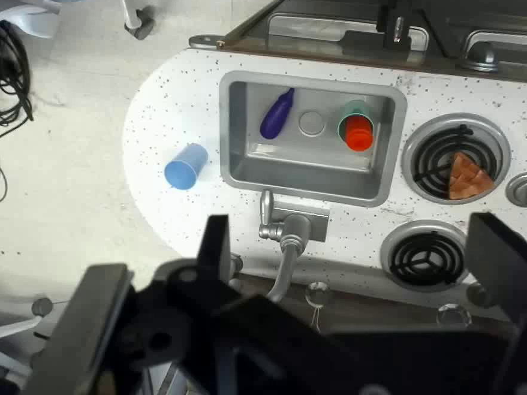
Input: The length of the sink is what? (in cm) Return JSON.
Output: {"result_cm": 25.4}
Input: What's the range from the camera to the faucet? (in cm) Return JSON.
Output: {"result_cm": 67.3}
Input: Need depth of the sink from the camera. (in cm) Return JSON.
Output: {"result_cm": 68.8}
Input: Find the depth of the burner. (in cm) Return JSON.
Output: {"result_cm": 58.9}
